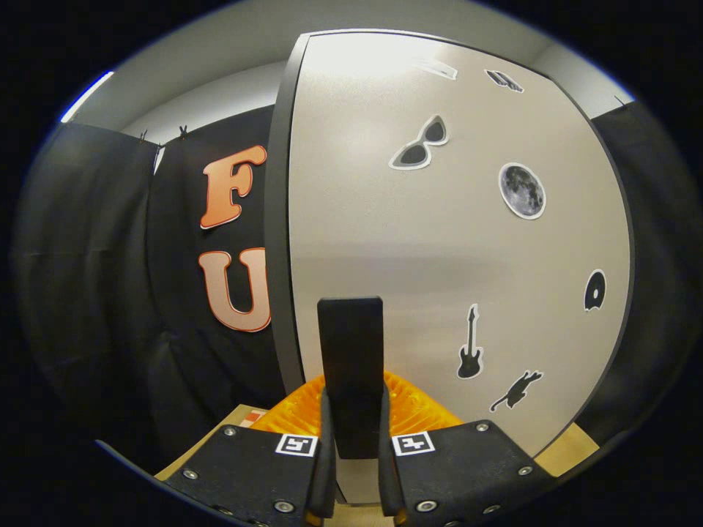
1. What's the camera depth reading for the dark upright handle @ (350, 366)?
104mm
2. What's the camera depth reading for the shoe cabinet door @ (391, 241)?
134mm
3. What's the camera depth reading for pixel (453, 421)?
71mm
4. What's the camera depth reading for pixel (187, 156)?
699mm
